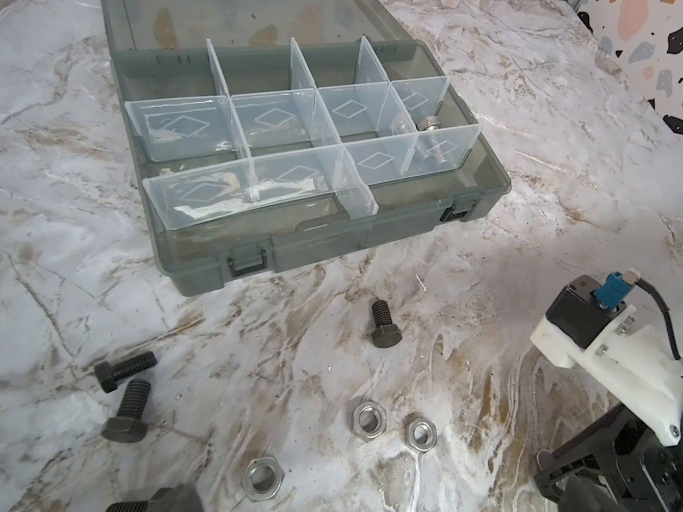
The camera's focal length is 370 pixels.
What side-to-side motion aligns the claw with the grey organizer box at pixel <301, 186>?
left by 71mm
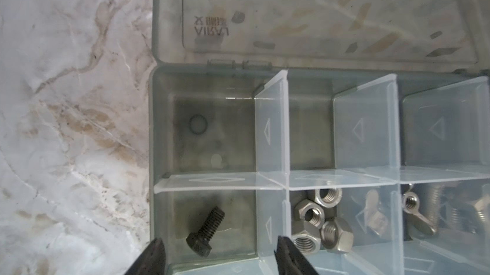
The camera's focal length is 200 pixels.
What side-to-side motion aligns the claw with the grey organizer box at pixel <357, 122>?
right by 100mm
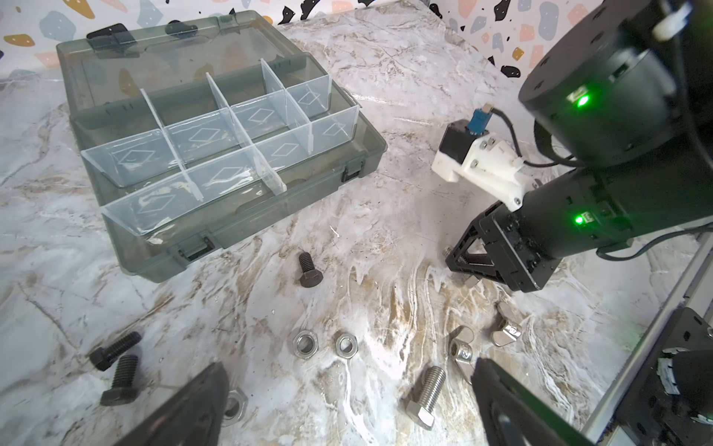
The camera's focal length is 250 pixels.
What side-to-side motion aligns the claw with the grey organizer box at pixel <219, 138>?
left by 166mm
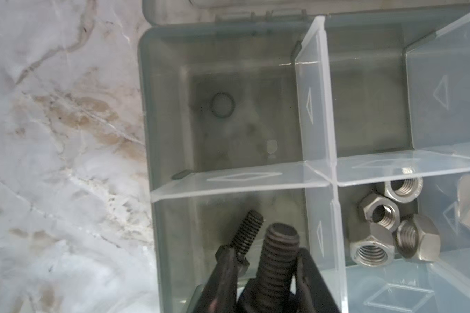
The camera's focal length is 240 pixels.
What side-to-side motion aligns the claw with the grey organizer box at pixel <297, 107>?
right by 18mm
